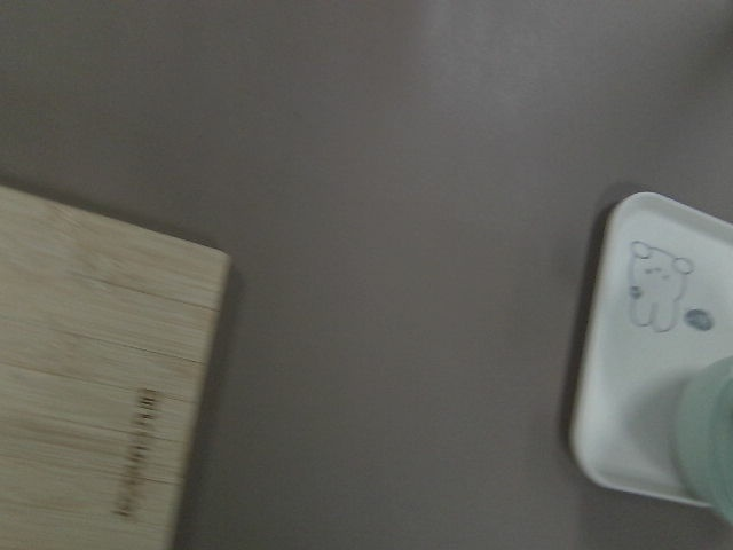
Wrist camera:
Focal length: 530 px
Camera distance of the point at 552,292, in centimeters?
Approximately 33.4 cm.
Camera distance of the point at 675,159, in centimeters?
Approximately 35.3 cm.
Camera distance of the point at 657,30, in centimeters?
Approximately 36.5 cm.
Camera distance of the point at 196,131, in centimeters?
Approximately 31.7 cm.
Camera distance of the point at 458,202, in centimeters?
Approximately 34.8 cm.
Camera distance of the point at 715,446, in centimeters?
Approximately 30.9 cm.
